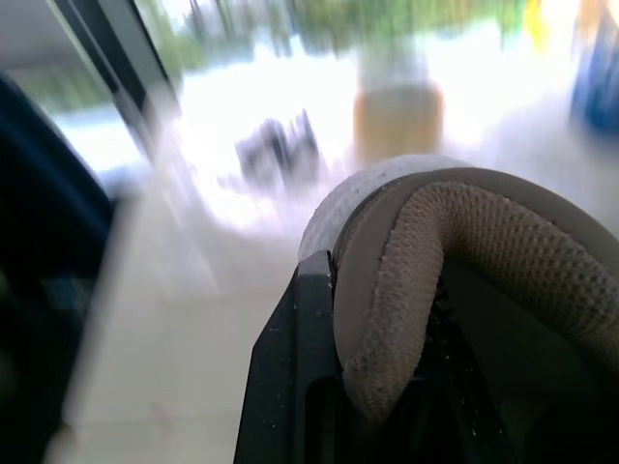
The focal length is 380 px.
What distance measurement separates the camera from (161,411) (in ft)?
0.95

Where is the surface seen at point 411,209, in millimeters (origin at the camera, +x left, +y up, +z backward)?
(-16, 4, -62)

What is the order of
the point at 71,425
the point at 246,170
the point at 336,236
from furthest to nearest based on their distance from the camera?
the point at 246,170, the point at 71,425, the point at 336,236

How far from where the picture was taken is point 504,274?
0.201ft

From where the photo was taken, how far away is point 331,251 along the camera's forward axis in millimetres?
91

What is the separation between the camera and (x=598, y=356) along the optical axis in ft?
0.19

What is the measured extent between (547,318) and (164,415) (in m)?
0.30

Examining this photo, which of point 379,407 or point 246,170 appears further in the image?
point 246,170

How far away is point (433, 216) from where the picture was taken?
6.2cm

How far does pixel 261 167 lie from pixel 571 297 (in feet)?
1.25

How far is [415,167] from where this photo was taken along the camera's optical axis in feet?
0.33

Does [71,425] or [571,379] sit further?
[71,425]

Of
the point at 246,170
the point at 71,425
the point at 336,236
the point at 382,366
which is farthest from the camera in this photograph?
the point at 246,170

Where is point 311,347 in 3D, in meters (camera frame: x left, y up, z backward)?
(0.000, -0.018, -0.061)

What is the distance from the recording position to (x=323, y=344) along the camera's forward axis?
61mm

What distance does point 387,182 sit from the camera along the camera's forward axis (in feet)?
0.31

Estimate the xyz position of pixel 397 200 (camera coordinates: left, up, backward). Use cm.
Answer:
(-1.4, 0.5, -6.4)

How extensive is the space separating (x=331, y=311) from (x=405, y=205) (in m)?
0.02

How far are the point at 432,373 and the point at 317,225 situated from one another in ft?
0.18

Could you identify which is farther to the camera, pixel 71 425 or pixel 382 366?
pixel 71 425

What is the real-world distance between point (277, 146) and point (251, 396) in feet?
1.30

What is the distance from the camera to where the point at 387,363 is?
0.05 m
